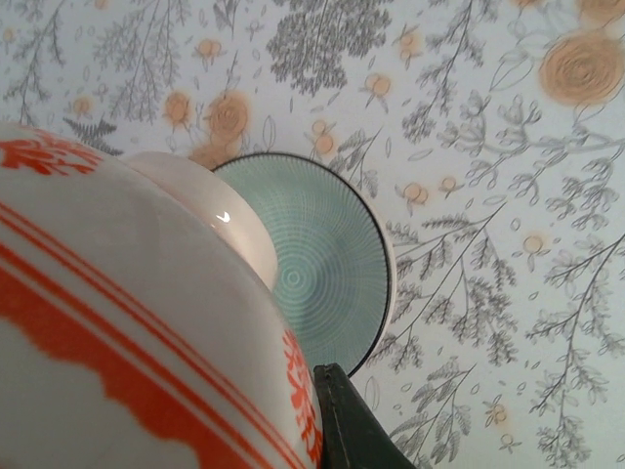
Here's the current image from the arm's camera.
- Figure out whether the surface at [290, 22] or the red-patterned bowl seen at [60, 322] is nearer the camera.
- The red-patterned bowl seen at [60, 322] is the nearer one.
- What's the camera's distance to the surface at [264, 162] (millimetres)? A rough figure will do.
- 193 mm or so.
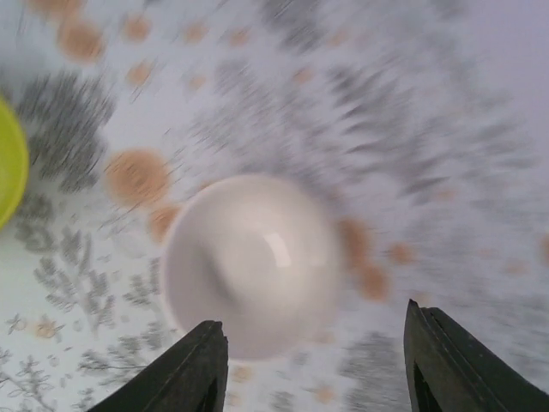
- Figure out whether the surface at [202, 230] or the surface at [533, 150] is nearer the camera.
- The surface at [202, 230] is the nearer one.
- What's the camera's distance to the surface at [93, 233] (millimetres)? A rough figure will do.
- 257 mm or so.
